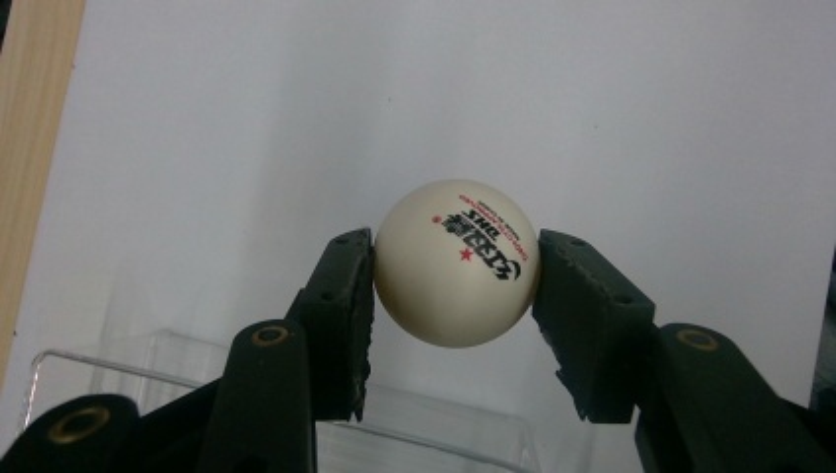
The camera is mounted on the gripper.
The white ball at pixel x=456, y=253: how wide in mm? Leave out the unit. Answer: 33
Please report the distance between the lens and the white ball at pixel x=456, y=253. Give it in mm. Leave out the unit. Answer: 80
